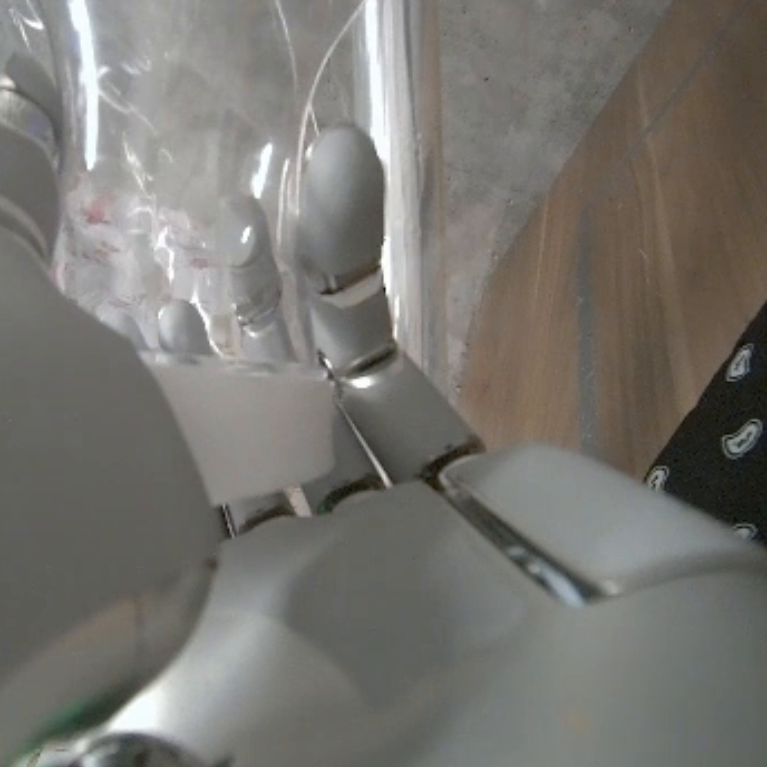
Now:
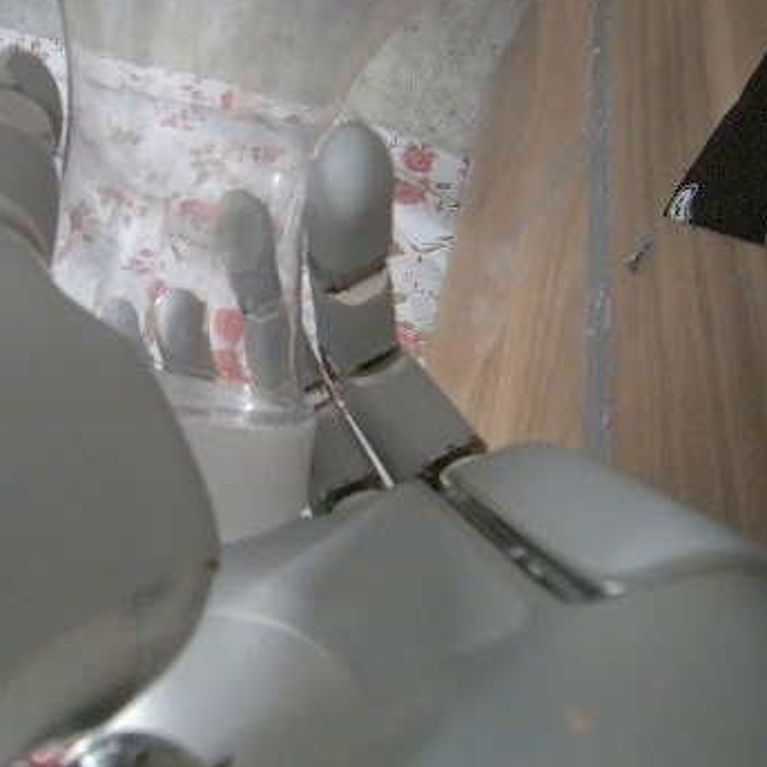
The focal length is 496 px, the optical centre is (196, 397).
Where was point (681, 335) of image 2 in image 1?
hidden
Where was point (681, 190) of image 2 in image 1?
[655, 467]
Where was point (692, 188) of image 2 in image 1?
[664, 469]
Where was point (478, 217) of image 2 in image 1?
[480, 409]
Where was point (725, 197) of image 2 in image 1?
[691, 491]
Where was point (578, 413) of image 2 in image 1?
hidden
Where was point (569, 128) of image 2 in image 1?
[560, 361]
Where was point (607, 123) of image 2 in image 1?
[592, 372]
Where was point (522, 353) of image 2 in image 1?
hidden
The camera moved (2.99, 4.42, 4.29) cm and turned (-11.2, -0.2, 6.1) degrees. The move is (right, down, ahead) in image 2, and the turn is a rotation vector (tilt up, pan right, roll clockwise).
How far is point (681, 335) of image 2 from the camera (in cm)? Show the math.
In image 1: hidden, so can't triangulate
Depth: about 20.8 cm
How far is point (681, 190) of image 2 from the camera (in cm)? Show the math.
In image 1: (655, 467)
Lens distortion: small, but non-square pixels can throw off triangulation
Depth: about 23.6 cm
